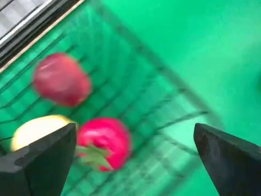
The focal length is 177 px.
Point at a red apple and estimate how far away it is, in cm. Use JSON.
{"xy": [61, 79], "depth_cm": 22.5}
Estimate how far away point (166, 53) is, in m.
0.286
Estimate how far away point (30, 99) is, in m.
0.289
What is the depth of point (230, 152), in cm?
7.6
